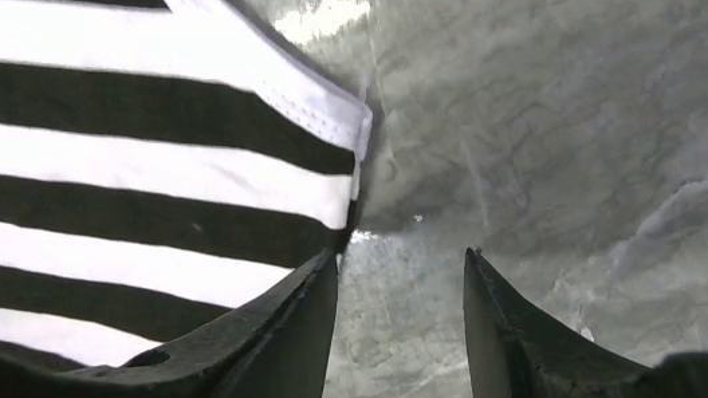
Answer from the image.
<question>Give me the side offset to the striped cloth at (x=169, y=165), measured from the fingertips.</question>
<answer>Left by 0.071m.</answer>
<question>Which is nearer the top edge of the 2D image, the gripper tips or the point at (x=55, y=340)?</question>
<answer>The gripper tips.</answer>
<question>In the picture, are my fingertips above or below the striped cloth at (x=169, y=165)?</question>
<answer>Below.</answer>
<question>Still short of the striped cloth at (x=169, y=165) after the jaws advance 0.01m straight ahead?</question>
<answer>Yes.</answer>
